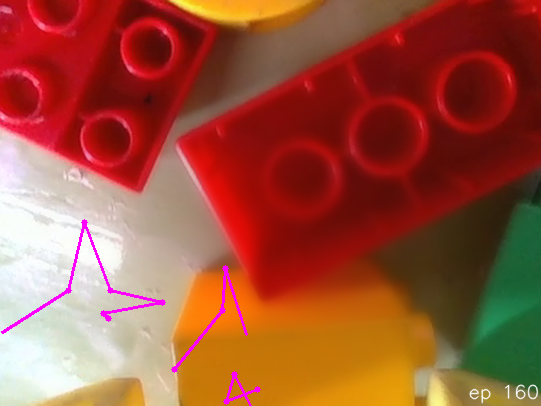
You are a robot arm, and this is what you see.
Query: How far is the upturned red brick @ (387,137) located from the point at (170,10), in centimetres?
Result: roughly 4 centimeters
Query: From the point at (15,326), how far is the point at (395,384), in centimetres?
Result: roughly 8 centimeters
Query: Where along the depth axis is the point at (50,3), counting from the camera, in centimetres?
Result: roughly 9 centimeters
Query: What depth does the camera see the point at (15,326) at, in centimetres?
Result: roughly 12 centimeters
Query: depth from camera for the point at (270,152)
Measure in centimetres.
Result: roughly 9 centimeters
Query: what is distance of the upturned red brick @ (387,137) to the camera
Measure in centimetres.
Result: roughly 10 centimeters
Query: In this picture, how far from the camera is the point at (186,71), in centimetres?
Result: roughly 9 centimeters
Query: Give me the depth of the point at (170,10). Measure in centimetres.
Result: roughly 9 centimeters
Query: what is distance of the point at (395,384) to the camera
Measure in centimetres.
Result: roughly 9 centimeters
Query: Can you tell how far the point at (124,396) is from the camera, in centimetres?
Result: roughly 8 centimeters
